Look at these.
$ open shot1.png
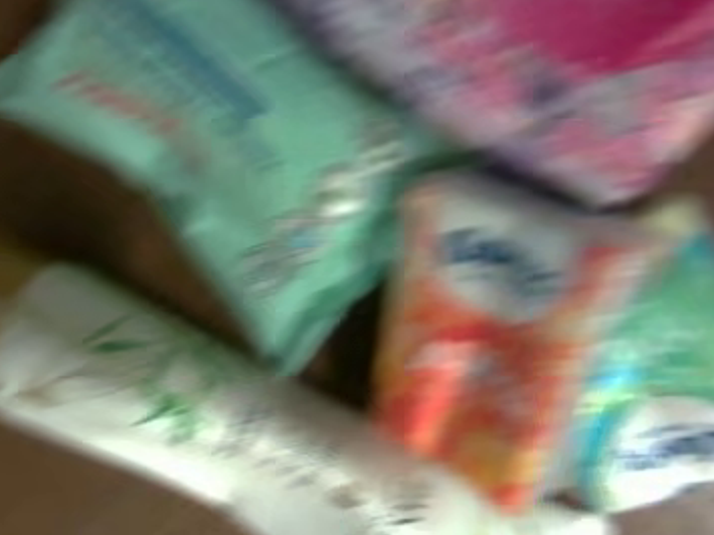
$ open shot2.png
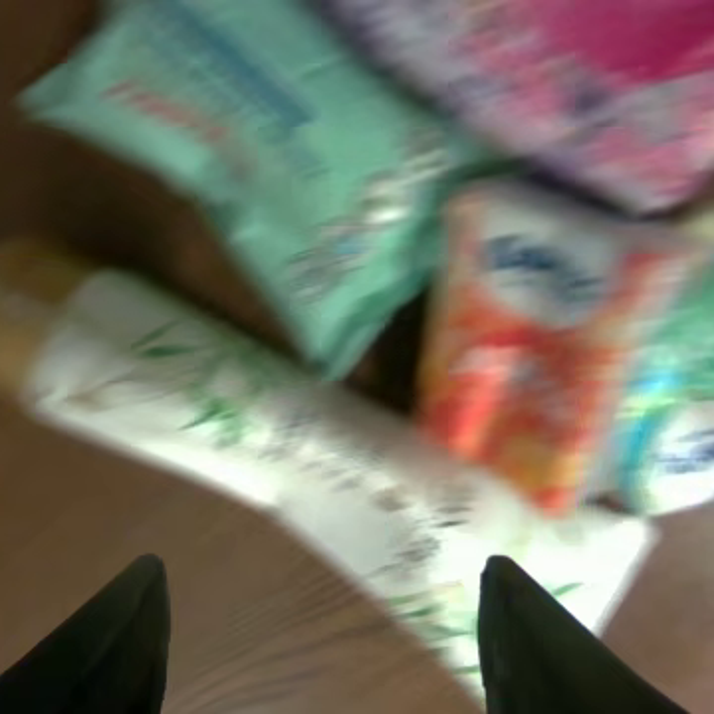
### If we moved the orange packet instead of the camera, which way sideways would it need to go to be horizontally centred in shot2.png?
left

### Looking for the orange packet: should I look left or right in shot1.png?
right

